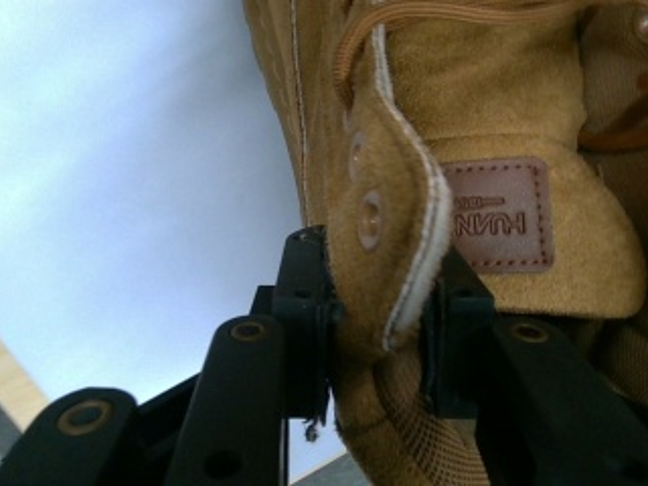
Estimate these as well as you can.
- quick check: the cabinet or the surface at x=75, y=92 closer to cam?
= Not in frame.
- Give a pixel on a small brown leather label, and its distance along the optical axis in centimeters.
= x=499, y=215, 9 centimeters
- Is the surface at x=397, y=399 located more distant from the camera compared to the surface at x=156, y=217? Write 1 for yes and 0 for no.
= 0
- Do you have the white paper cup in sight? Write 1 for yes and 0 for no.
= 0
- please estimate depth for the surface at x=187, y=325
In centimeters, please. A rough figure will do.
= 22
